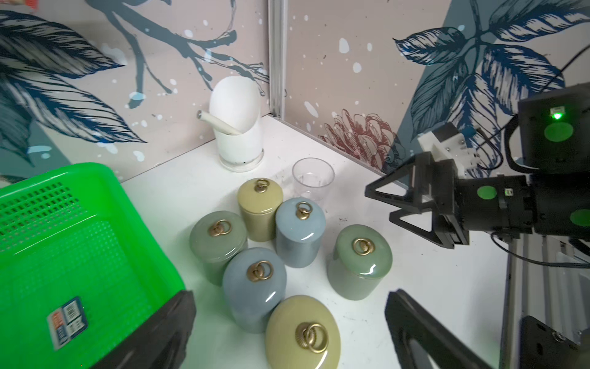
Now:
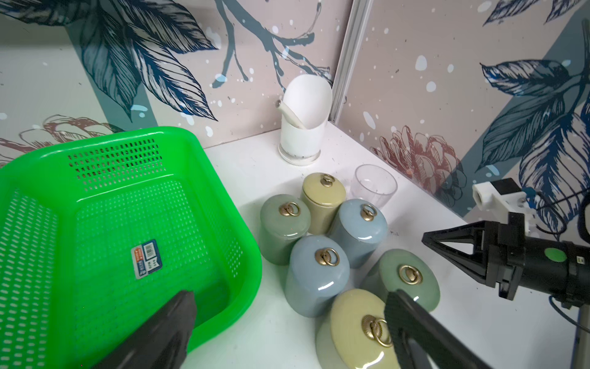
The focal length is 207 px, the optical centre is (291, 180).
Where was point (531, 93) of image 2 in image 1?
[439, 60]
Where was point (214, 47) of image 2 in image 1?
[118, 64]
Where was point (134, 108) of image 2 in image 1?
[32, 150]
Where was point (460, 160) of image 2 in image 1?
[396, 133]
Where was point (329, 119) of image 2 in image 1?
[272, 116]
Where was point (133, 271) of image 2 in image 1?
[51, 341]
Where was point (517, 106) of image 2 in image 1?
[431, 74]
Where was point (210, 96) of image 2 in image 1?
[130, 118]
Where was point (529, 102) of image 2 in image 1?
[439, 69]
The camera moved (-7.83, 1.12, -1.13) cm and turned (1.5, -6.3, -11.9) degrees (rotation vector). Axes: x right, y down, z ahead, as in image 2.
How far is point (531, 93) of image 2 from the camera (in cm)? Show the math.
Same point in image 1: (439, 60)
Lens distortion: small, but non-square pixels can throw off triangulation
Estimated depth ≈ 39.7 cm
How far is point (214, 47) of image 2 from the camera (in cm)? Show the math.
Same point in image 1: (118, 64)
Lens distortion: small, but non-square pixels can throw off triangulation
Estimated depth ≈ 48.0 cm
